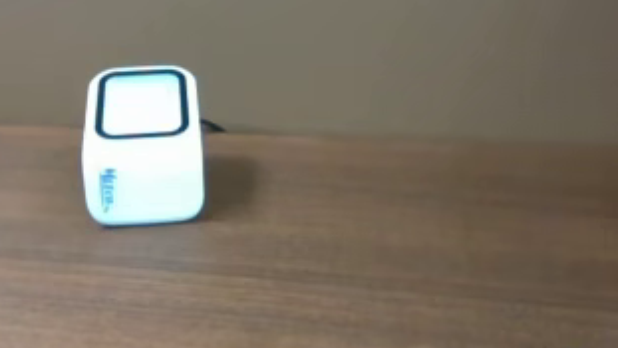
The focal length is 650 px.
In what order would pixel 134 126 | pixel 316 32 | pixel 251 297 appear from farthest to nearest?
pixel 316 32 > pixel 134 126 > pixel 251 297

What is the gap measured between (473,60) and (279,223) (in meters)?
0.249

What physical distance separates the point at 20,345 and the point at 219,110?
326mm

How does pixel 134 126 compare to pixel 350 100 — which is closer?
pixel 134 126

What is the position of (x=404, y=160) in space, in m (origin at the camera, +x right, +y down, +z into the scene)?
(0.084, -0.013, 0.595)

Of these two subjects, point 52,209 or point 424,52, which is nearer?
point 52,209

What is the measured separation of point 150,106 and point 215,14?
0.139m

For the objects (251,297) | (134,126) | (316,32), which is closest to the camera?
(251,297)

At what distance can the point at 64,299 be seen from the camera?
1.324ft

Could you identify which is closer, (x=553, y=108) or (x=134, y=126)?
(x=134, y=126)

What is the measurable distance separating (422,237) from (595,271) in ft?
0.373

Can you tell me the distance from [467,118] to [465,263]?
0.705 feet

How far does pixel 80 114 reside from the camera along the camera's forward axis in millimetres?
643

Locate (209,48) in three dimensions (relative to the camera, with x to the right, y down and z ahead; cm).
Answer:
(-9.6, -12.0, 60.6)

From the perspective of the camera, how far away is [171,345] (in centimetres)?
37.2

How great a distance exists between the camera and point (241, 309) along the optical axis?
0.404m

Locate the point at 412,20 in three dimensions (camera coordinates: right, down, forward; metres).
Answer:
(0.091, -0.138, 0.587)

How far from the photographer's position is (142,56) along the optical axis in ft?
2.005

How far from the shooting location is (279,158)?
59.2cm

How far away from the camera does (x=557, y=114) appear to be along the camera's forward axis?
62.7cm

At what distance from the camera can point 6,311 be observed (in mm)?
389

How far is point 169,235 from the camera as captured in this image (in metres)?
0.474

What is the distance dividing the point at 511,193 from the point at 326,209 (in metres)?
0.153
